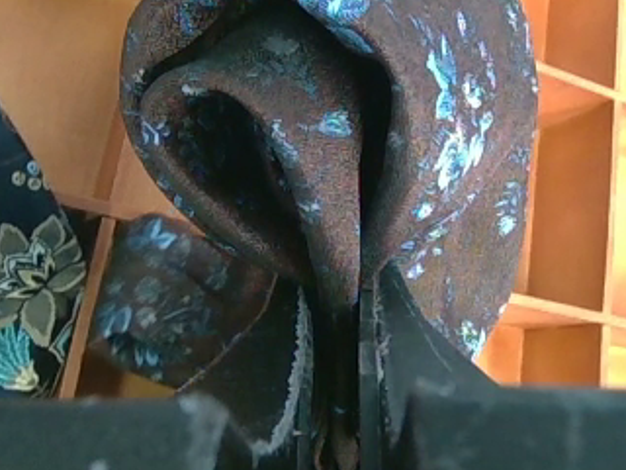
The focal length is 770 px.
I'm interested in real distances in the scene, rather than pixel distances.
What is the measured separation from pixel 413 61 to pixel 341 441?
0.05 m

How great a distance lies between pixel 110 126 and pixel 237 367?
0.17 metres

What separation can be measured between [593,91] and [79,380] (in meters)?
0.20

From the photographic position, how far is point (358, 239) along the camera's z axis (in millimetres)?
104

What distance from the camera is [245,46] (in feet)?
0.32

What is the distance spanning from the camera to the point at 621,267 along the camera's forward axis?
0.33 m

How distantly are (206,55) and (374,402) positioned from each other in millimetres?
47

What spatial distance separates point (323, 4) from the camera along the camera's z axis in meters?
0.09

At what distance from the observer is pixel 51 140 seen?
24.3cm

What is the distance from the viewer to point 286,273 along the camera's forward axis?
0.12 meters

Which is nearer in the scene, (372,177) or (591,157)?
(372,177)

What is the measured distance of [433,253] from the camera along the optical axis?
0.427 ft

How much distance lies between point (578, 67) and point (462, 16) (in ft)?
0.70

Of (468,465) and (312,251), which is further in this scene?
(312,251)

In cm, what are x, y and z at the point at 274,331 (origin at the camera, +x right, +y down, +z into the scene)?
(-0.5, 1.3, 10.6)

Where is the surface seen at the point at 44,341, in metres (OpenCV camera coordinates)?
(-0.063, 0.025, 0.186)

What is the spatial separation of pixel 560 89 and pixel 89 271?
0.18 meters

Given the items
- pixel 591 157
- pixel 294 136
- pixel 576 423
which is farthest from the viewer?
pixel 591 157

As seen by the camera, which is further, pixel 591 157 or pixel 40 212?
pixel 591 157

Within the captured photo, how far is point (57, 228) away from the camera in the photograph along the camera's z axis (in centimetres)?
17.5

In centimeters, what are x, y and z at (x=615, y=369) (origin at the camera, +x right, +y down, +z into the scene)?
(12.5, 5.5, 31.4)

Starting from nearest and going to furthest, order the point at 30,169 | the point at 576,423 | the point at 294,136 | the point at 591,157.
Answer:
the point at 576,423
the point at 294,136
the point at 30,169
the point at 591,157

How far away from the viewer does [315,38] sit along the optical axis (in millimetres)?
98
